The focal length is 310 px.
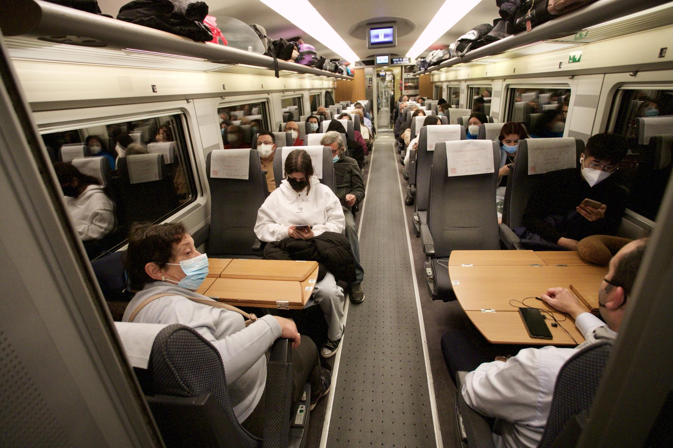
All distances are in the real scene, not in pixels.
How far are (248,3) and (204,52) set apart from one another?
1481 millimetres

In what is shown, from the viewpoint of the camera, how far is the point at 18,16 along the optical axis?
1041 millimetres

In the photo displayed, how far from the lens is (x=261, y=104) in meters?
6.12

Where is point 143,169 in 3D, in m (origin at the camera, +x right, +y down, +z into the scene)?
(-1.76, -0.50, 2.83)

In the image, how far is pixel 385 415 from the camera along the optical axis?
6.67ft

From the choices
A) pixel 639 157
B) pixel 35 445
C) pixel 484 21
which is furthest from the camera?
pixel 484 21

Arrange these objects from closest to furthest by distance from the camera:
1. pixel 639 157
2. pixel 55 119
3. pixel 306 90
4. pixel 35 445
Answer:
pixel 35 445, pixel 55 119, pixel 639 157, pixel 306 90

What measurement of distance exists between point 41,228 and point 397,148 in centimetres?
956

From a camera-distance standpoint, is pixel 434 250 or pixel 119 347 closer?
pixel 119 347

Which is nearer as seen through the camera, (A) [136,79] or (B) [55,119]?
(B) [55,119]

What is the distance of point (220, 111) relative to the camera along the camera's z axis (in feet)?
15.0

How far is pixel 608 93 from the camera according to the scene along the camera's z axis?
275 cm

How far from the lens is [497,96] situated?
5.78 meters

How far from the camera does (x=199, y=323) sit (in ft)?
4.17

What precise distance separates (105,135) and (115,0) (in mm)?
992

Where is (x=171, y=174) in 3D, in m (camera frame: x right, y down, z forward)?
(-1.69, -0.51, 3.18)

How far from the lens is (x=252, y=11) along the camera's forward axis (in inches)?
137

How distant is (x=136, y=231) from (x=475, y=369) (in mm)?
1734

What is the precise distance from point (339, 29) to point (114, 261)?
19.7 ft

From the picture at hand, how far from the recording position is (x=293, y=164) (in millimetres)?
2686

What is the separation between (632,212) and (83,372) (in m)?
3.37

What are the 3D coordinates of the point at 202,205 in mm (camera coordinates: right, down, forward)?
(-1520, -210, 3518)
